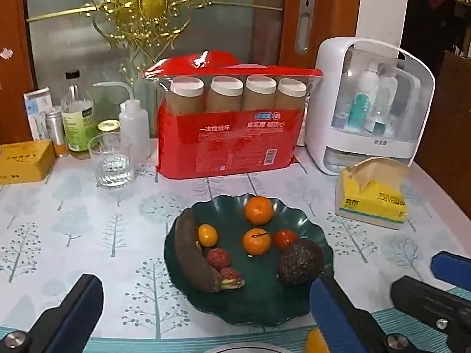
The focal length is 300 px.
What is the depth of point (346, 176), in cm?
51.6
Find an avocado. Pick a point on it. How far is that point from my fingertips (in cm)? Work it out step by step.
Where the fingertips would meet: pixel (202, 277), depth ≈ 13.1 cm
Avocado: pixel (301, 264), depth ≈ 35.7 cm
Ahead = object depth - fingertip depth = 35.7 - 13.1 = 22.6 cm
Right of the fingertips ≈ 12.3 cm
Down from the fingertips ≈ 4.6 cm
Straight-line distance = √(ahead² + right² + down²) = √(22.6² + 12.3² + 4.6²) = 26.1 cm
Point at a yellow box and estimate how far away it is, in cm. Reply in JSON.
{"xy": [22, 162], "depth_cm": 53.6}
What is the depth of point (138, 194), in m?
0.539
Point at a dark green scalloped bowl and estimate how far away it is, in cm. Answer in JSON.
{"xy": [263, 303], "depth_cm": 36.2}
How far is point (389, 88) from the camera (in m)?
0.547
